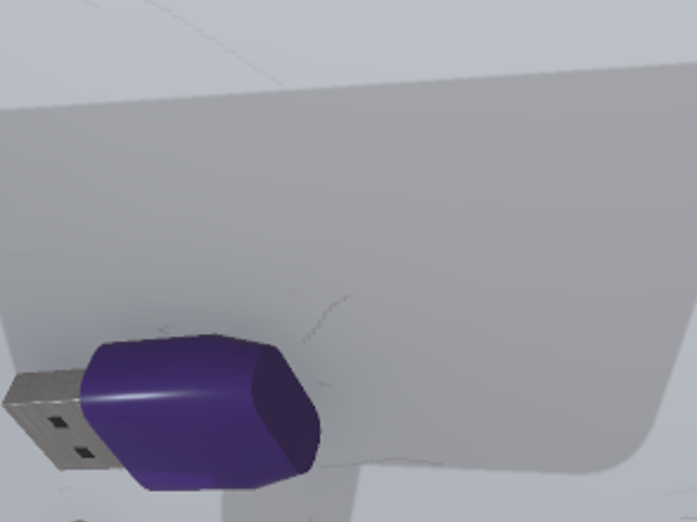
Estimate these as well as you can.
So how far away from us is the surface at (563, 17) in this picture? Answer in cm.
9.1
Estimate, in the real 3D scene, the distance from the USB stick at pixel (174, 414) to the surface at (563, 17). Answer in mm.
54
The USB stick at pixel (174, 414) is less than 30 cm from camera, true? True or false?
true
